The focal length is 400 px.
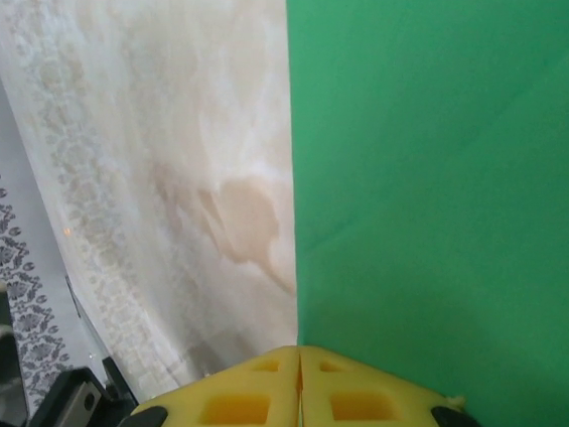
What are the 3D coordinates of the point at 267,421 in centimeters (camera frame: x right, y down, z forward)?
(-0.3, 3.2, 6.0)

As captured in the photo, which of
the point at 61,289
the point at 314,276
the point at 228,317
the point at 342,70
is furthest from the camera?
the point at 61,289

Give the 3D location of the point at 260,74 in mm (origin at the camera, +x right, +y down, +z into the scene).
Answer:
(-5, -27, 78)

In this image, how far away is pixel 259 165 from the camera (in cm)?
8.8

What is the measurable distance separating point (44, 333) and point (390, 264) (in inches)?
27.72

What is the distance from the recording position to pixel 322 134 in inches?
2.72

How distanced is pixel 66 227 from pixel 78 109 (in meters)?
0.229

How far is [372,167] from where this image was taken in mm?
63

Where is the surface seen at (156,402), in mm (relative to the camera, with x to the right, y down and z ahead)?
(-21, 32, 66)

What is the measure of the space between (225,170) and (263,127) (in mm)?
23

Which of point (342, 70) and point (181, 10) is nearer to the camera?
point (342, 70)

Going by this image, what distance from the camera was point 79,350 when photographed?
2.179 feet

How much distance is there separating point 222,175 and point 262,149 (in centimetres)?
2.2

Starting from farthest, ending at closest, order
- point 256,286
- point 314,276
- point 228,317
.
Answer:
point 228,317 → point 256,286 → point 314,276

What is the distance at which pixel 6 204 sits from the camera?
54.3cm

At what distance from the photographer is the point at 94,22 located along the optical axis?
0.476 ft

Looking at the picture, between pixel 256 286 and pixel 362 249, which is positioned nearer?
pixel 362 249

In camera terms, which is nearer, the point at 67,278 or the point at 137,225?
the point at 137,225

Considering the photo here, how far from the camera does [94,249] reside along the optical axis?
30.6 cm

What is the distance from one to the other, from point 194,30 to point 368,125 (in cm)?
5.4

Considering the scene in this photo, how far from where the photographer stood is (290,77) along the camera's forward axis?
71 millimetres

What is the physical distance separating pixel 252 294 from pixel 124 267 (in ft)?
0.508

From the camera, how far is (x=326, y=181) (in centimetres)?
7.2
